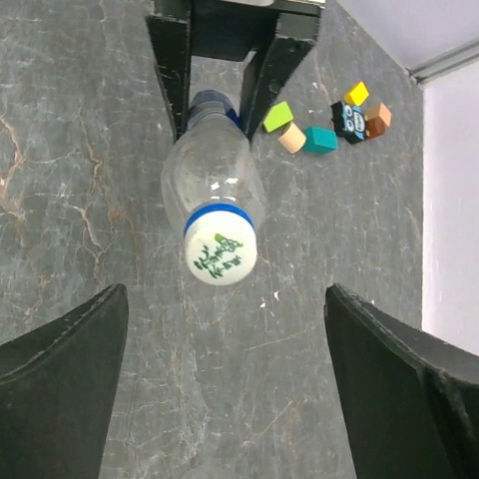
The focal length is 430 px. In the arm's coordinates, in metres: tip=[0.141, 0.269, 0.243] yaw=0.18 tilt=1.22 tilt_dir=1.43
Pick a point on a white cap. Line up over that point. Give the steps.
White cap: pixel (222, 253)
Spot straight below the gripper: (22, 312)
Offset right in the image ≈ 0.013 m
Offset up in the image ≈ 0.017 m
Image right, in the arm's axes = (cos(yaw), sin(yaw)) = (cos(0.18), sin(0.18)) = (0.984, 0.179)
Image up, in the arm's axes = (-sin(yaw), cos(yaw)) = (-0.179, 0.984)
Move = offset right × image right + offset up × image up = 0.013 × (0.984, 0.179) + 0.017 × (-0.179, 0.984) = (0.010, 0.019) m
Target = tip + move = (0.141, 0.269) + (0.010, 0.019) = (0.151, 0.288) m
Distance to move = √(0.010² + 0.019²) = 0.021 m
Lined up before moving (within 0.02 m)? 0.021 ≥ 0.02, so no
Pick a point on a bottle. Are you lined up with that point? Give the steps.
Bottle: pixel (216, 144)
Spot straight below the gripper: (22, 312)
Offset right in the image ≈ 0.038 m
Offset up in the image ≈ 0.084 m
Image right, in the arm's axes = (cos(yaw), sin(yaw)) = (cos(0.18), sin(0.18)) = (0.984, 0.179)
Image up, in the arm's axes = (-sin(yaw), cos(yaw)) = (-0.179, 0.984)
Move = offset right × image right + offset up × image up = 0.038 × (0.984, 0.179) + 0.084 × (-0.179, 0.984) = (0.022, 0.089) m
Target = tip + move = (0.141, 0.269) + (0.022, 0.089) = (0.163, 0.358) m
Distance to move = √(0.022² + 0.089²) = 0.092 m
Lined up (within 0.02 m)? 0.092 ≥ 0.02, so no
